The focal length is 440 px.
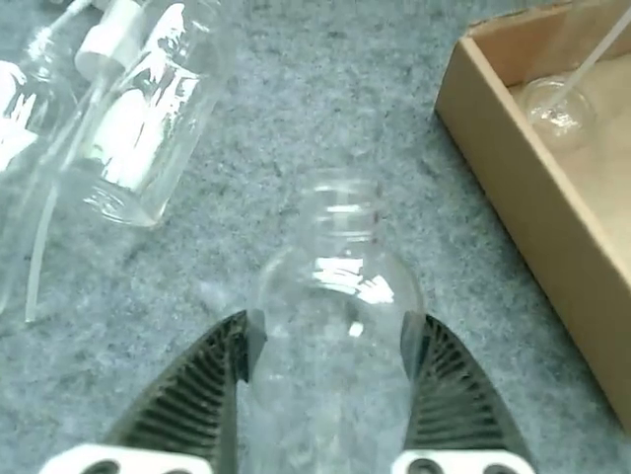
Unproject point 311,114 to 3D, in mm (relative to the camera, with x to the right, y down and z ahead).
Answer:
(-7, -56, 202)

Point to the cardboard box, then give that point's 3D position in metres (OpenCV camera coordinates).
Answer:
[513, 168], at (0.069, -0.025, 0.164)

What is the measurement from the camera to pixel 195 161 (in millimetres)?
189

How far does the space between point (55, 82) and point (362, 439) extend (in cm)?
19.8

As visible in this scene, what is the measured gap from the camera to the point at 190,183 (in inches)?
7.29

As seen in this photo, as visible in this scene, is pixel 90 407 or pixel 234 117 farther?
pixel 234 117

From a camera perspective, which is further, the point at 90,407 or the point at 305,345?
the point at 90,407

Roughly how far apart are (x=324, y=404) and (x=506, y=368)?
85 millimetres

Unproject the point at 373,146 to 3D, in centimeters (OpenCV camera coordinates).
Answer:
(2.1, -4.0, 19.8)

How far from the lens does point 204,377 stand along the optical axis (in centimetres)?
9.3

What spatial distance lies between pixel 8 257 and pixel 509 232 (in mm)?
195

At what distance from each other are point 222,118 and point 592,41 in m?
0.174

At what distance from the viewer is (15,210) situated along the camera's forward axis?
17.6 cm

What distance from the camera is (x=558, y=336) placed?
0.555 ft

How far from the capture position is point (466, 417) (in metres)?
0.085

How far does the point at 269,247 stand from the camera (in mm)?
176

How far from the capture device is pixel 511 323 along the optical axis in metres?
0.170

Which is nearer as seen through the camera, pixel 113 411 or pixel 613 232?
pixel 113 411

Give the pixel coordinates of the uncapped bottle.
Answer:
(335,281)
